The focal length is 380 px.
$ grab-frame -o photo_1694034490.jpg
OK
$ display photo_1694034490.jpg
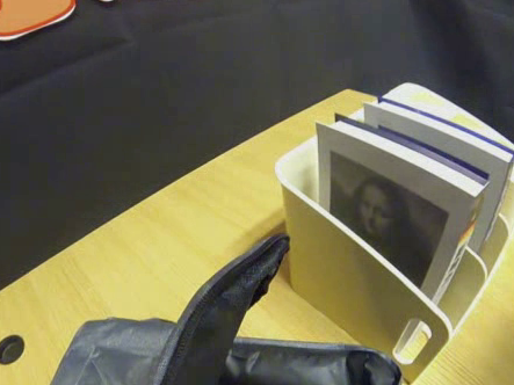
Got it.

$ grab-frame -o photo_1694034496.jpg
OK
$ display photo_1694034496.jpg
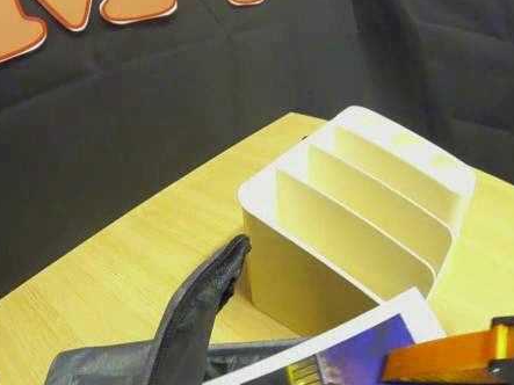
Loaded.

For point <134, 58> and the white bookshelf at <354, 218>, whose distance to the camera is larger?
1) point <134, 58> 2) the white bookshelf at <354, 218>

1) point <134, 58>

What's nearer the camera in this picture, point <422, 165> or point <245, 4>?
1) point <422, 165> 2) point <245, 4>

1) point <422, 165>

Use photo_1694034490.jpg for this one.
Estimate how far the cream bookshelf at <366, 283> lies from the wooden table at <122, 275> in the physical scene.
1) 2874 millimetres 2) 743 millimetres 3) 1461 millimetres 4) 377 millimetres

4) 377 millimetres

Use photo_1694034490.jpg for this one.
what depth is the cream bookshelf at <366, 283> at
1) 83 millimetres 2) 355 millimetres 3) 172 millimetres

2) 355 millimetres

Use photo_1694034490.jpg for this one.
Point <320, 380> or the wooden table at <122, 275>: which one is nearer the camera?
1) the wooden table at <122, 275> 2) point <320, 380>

2) point <320, 380>

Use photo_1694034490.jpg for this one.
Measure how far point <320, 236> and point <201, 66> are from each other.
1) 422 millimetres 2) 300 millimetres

1) 422 millimetres

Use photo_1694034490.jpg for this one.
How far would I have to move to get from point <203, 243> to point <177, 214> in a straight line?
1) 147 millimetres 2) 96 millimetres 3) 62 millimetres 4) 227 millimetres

2) 96 millimetres

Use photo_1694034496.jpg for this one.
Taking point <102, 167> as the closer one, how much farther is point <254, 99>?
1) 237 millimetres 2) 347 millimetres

2) 347 millimetres

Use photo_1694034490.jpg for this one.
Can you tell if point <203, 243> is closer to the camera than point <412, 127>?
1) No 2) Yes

1) No

